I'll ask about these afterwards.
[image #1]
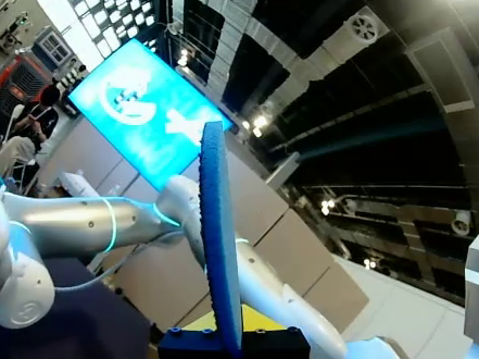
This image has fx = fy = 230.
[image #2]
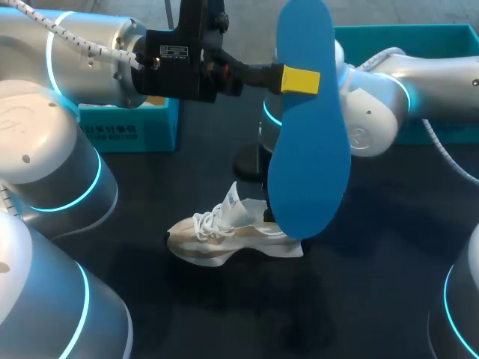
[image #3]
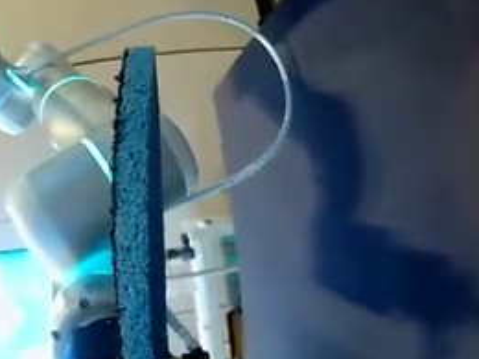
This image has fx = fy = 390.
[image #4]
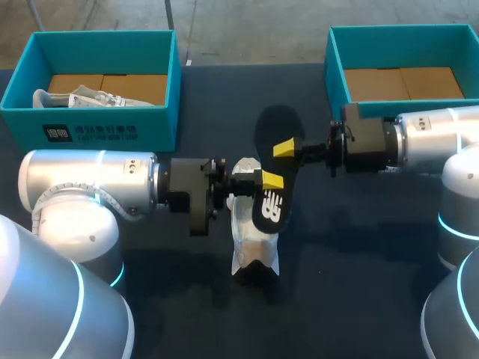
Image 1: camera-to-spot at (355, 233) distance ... 21.5 ft.
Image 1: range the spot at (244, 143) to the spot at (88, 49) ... 19.3 ft.
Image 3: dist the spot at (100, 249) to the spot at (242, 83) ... 1.7 ft.
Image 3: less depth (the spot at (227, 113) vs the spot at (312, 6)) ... The spot at (312, 6).
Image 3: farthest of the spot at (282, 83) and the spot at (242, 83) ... The spot at (242, 83).
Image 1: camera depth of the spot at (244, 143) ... 24.8 ft.
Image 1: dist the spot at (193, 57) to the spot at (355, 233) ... 25.9 ft.
